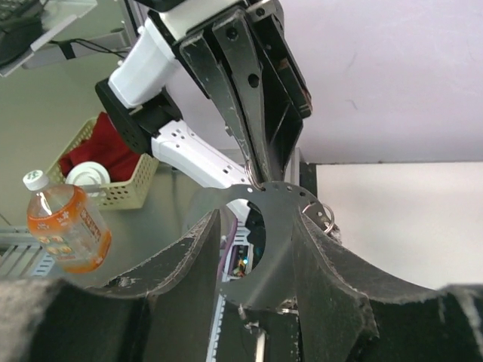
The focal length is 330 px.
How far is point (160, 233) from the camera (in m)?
0.638
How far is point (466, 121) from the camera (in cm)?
70.0
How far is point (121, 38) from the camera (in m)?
0.622
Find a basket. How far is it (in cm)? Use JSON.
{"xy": [106, 177], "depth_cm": 70.4}
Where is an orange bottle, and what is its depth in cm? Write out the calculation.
Pixel: (68, 226)
Edges: (24, 176), (103, 262)
Span in the image = √((103 - 24)² + (262 - 176)²) = 117 px
True span ≈ 19.6 cm
Distance from the camera = focal length · true span / span in the image = 330 · 19.6 / 117 = 55.3 cm
